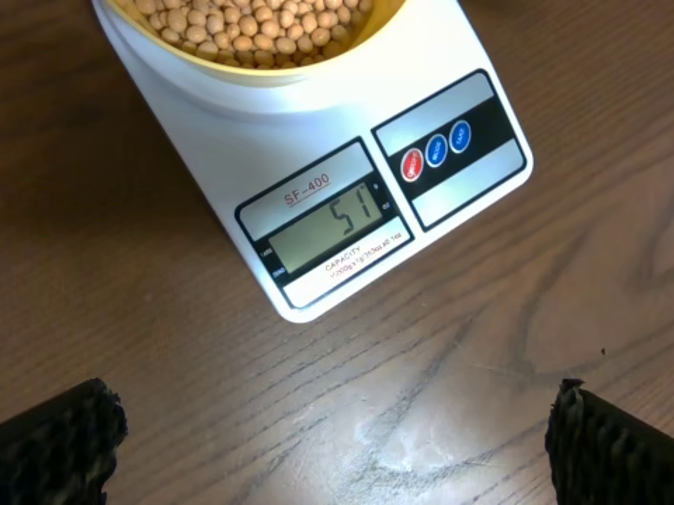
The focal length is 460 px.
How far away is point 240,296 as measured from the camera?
221mm

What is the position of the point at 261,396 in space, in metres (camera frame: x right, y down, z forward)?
(-0.037, 0.070, 0.222)

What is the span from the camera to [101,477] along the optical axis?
94 millimetres

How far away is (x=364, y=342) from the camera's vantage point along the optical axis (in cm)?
23.2

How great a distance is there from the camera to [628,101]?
0.264m

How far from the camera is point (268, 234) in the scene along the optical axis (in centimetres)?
20.3

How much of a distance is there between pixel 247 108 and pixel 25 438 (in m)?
0.153

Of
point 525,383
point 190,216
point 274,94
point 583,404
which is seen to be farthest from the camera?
point 525,383

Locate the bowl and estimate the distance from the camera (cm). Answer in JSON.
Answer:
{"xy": [245, 62], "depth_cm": 17.2}

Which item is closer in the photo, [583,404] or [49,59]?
[583,404]

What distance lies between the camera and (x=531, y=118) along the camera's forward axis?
0.827ft

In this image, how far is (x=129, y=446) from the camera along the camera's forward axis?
210mm

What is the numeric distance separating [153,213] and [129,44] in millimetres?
73

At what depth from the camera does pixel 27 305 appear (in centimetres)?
20.3

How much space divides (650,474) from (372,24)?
166mm

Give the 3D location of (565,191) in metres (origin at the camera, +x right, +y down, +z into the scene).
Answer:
(0.129, -0.034, 0.255)

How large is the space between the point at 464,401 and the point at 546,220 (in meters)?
0.110

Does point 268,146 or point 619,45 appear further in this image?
point 619,45
